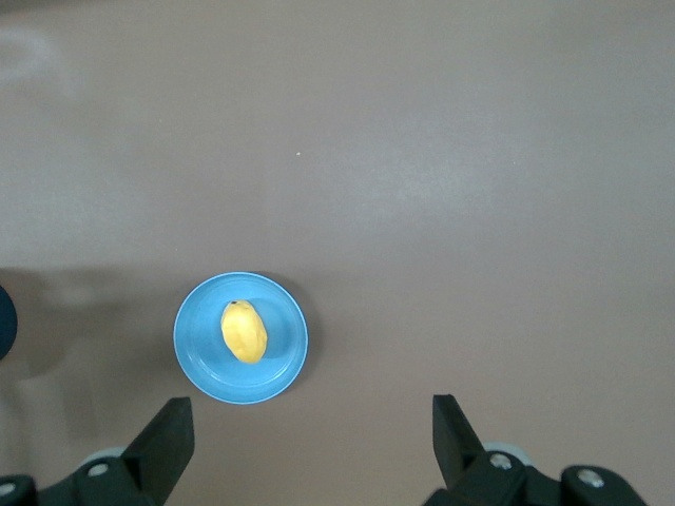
Input: I want to know how far the surface at (426, 149) is from the camera. In cm, please.
Output: 58.7 centimetres.
Input: What's the length of the vector from the surface at (120, 421) to the surface at (426, 149)? In cm, please.
Output: 62.3 centimetres.
Input: distance from the surface at (73, 415) to the surface at (657, 346)? In cm, please.
Output: 89.6 centimetres.
Input: Work out how far the surface at (120, 421) is from the camera's viewpoint. In cm, please.
Output: 63.0 centimetres.
Input: How far does the camera sit from the surface at (389, 344)? In cm, please.
Output: 61.0 centimetres.
Input: Depth of the surface at (73, 415) from the viewer? In cm, please.
Output: 63.1 centimetres.
Input: Could you estimate how far the surface at (657, 346) is from the camera? In cm, please.
Output: 60.0 centimetres.
